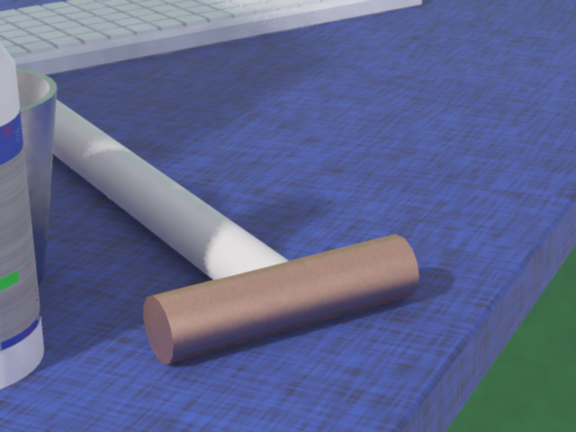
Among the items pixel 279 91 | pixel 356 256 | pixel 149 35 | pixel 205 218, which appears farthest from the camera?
pixel 149 35

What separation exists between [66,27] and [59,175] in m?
0.245

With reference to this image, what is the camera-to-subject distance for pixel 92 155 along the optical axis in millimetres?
682

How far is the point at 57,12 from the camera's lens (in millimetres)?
980

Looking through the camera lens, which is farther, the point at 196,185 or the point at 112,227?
the point at 196,185

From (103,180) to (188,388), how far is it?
18.6 centimetres

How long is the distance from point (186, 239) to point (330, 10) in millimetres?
439

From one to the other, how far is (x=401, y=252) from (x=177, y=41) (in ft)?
1.360

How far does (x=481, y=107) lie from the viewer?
809mm

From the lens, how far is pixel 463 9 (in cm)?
102.9

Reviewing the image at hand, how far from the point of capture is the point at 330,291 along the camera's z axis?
541mm

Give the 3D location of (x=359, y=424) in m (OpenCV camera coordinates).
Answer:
(0.025, 0.072, 0.481)

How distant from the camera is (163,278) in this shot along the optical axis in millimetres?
597

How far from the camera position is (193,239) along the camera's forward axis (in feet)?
1.926

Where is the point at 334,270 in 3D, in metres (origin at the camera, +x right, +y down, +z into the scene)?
(0.018, 0.021, 0.544)

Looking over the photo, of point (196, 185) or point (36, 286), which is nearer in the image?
point (36, 286)

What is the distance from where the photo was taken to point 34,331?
1.709 feet
